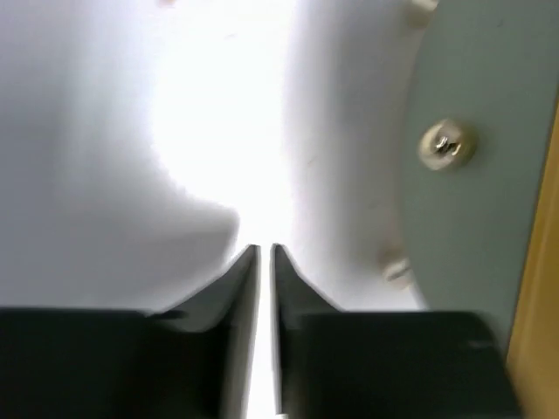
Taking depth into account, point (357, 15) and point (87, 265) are 18.9 centimetres apart.
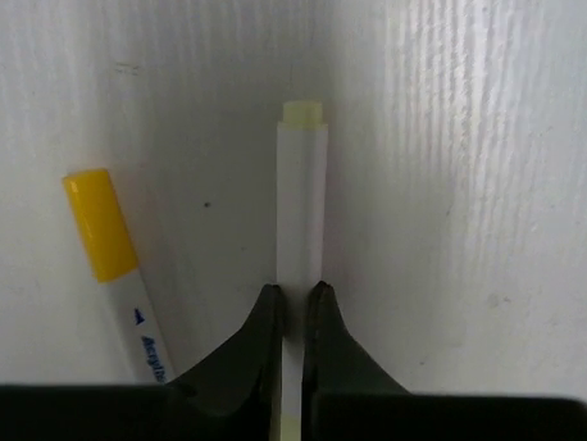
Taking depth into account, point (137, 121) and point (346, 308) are 7.9 centimetres apart.
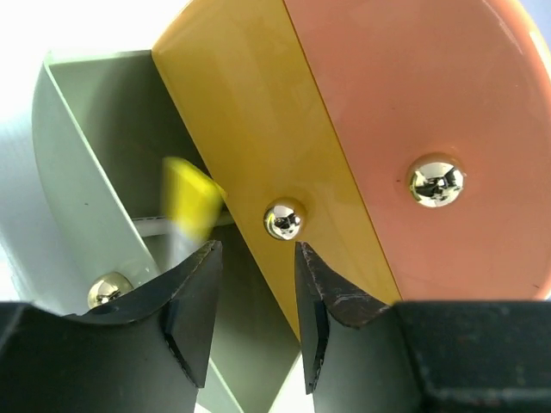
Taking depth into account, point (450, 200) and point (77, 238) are 18.6 centimetres apart.
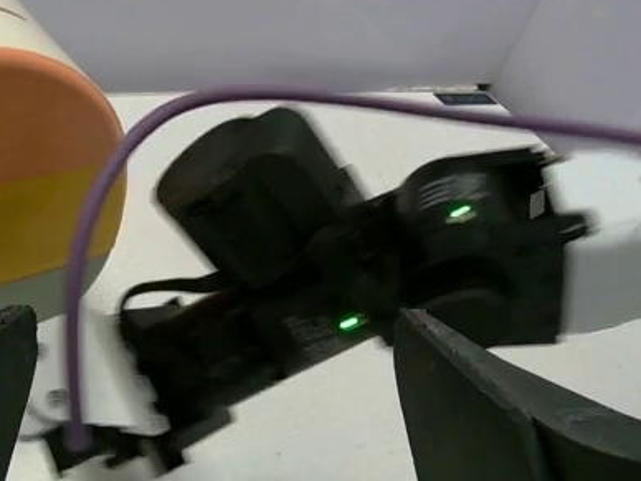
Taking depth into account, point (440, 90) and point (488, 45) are 10.3 centimetres apart.
